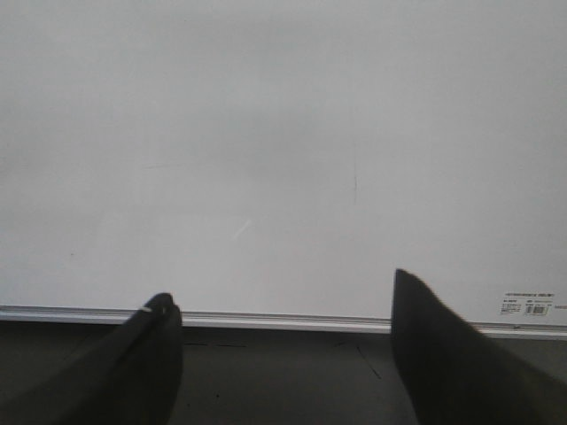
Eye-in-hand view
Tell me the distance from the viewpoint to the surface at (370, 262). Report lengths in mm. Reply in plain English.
The camera's distance to the surface at (370, 262) comes out to 418 millimeters.

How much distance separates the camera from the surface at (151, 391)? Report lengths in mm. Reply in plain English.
The depth of the surface at (151, 391) is 93 millimeters.

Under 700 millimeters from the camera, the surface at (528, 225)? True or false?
true

